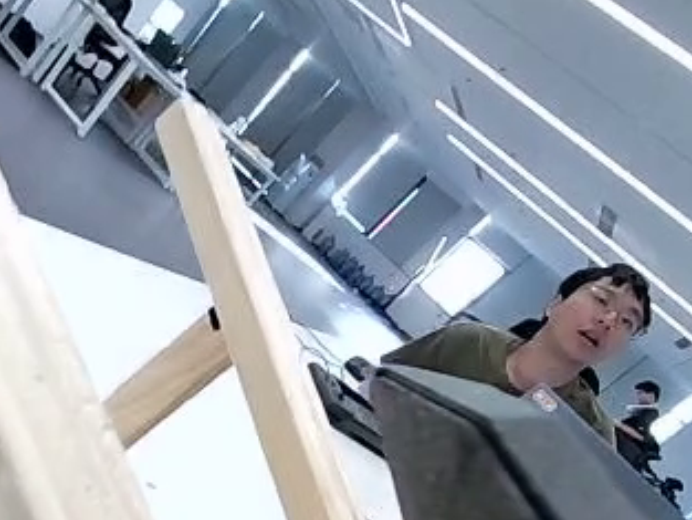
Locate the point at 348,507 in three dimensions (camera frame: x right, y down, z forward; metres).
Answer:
(0.002, 0.089, 0.234)

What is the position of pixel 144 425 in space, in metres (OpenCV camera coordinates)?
(-0.082, 0.067, 0.261)

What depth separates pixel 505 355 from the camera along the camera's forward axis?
1439 mm

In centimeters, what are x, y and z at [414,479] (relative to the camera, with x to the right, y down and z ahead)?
(0.9, 2.7, 8.2)

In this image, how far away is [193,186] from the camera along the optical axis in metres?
0.254

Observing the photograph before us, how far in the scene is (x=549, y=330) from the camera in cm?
148.9

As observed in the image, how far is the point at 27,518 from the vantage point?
3.80 inches

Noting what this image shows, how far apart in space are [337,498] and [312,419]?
3.0 centimetres

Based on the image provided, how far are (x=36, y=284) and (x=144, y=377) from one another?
0.130m

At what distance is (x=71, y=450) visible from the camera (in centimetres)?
11.4

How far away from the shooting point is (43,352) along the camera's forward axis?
124 mm

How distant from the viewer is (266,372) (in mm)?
235

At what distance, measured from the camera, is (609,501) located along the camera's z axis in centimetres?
6.4

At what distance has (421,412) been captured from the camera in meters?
0.079
